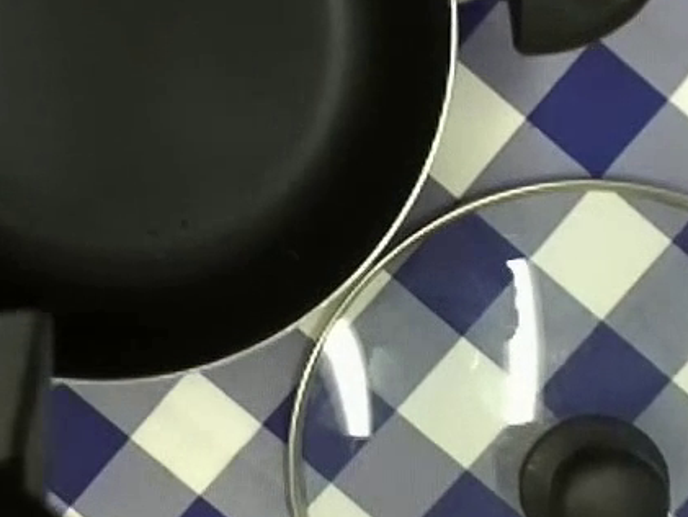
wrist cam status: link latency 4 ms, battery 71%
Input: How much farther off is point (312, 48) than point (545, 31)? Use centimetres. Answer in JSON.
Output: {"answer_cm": 9.3}
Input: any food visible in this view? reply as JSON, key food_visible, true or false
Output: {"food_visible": false}
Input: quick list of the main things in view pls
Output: black pan, glass lid, checkered cloth
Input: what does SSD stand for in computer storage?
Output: solid-state drive
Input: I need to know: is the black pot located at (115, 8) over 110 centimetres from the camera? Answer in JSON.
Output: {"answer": false}
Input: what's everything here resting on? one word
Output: Tablecloth
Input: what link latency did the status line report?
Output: 4 ms
